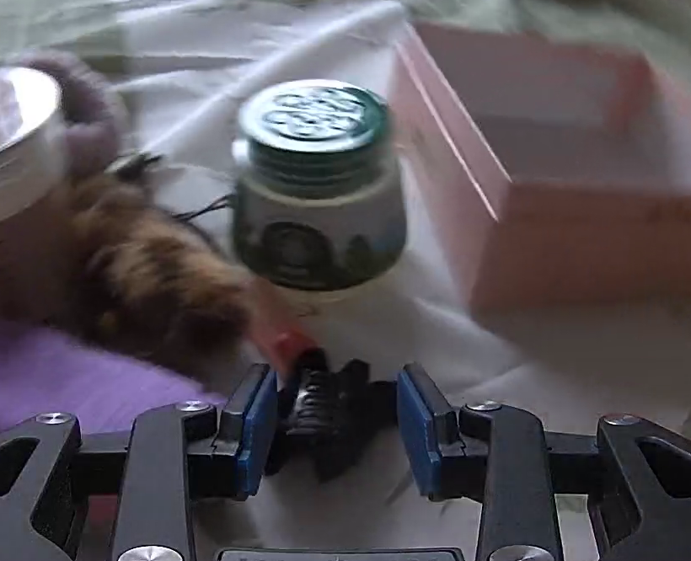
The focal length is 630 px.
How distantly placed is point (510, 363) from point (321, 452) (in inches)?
3.98

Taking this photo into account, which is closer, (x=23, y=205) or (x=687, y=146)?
(x=23, y=205)

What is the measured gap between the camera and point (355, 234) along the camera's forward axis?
0.26 metres

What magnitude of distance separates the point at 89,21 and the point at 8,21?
9.2cm

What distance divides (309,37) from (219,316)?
0.36 m

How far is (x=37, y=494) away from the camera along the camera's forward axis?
0.07 metres

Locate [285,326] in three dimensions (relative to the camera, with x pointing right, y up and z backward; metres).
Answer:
(-0.025, -0.019, -0.260)

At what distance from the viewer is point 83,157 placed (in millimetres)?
290

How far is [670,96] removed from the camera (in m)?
0.40

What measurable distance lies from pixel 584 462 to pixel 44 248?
19.8 centimetres

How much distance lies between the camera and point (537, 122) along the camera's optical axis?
43.8 cm

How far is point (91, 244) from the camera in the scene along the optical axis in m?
0.26

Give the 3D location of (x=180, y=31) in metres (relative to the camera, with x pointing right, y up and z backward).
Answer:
(-0.141, 0.211, -0.496)

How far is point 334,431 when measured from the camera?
202mm

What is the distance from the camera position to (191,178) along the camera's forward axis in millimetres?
335

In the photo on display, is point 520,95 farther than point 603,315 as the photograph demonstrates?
Yes

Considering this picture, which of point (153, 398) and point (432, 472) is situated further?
point (153, 398)
